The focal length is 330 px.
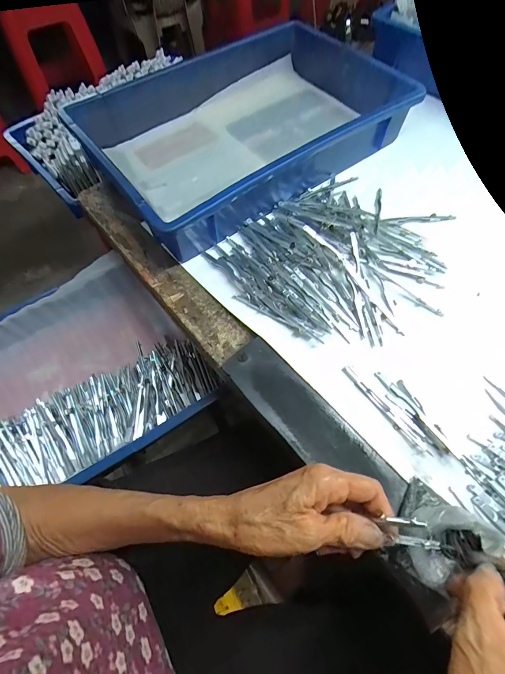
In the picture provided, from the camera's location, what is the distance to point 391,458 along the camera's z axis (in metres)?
0.303

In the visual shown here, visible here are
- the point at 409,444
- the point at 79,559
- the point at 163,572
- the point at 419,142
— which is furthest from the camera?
the point at 419,142

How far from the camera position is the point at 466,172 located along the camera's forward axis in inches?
23.16

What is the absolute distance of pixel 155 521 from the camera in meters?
0.235

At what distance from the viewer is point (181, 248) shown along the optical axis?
1.311ft

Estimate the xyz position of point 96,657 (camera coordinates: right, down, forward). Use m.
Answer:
(-0.096, 0.196, 0.204)

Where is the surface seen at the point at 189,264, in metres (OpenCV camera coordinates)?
(-0.079, -0.090, 0.417)

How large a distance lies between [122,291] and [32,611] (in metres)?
0.444

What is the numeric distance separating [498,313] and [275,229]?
28.1 centimetres

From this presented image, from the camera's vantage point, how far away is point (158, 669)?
0.240 m

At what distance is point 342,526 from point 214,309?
25.3 cm

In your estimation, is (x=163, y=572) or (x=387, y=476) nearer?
(x=387, y=476)

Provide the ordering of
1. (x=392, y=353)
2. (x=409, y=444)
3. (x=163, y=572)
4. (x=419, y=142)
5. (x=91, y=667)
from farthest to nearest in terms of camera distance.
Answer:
(x=419, y=142), (x=163, y=572), (x=392, y=353), (x=409, y=444), (x=91, y=667)

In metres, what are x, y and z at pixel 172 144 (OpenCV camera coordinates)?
(-0.127, -0.307, 0.530)

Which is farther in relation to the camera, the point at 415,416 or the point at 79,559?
the point at 415,416

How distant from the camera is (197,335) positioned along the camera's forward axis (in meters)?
0.372

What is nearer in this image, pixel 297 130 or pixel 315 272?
pixel 315 272

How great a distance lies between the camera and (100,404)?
1.468ft

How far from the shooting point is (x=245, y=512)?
0.709 ft

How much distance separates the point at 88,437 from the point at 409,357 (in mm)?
410

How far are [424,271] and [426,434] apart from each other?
19.8 cm

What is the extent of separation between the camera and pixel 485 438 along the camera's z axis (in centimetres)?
31.6

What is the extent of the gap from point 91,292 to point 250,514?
47.0 centimetres
